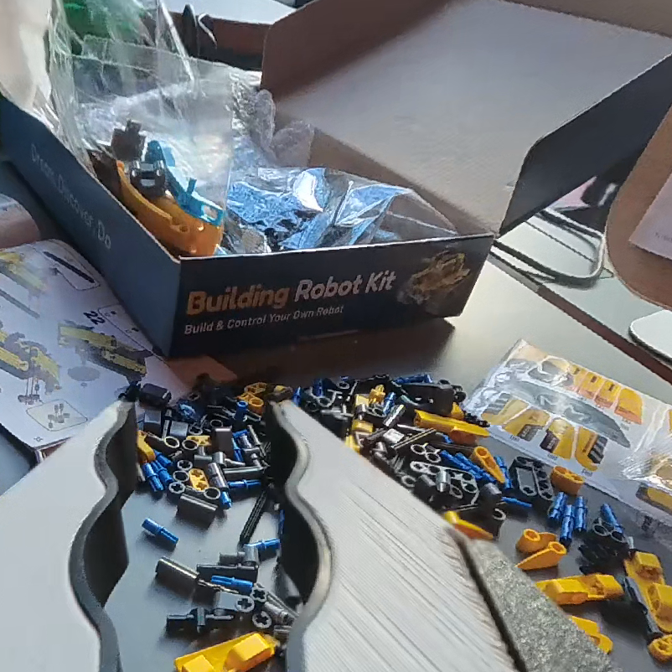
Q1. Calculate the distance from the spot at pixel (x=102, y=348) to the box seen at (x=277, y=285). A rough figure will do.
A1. 10 cm

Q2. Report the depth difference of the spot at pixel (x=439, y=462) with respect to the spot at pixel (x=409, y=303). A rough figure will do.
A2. -12 cm

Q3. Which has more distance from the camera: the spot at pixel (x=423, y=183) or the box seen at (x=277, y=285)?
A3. the spot at pixel (x=423, y=183)

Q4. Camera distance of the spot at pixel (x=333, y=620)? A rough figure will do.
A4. 8 cm

